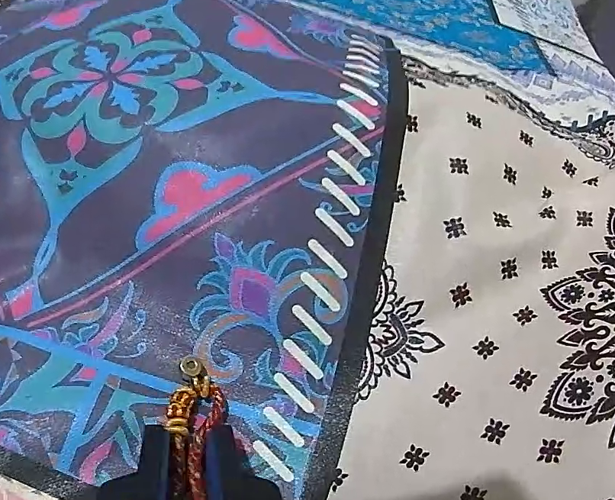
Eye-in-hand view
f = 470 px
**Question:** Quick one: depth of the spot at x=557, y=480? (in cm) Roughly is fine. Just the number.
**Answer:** 9

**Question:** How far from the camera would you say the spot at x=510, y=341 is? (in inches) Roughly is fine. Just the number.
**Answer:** 5

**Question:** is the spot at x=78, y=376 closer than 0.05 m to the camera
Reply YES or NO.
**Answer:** NO.

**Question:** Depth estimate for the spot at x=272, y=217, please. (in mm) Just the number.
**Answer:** 141

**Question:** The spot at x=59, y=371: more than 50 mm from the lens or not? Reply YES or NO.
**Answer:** YES.

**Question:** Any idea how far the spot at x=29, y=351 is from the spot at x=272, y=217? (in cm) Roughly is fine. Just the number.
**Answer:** 8

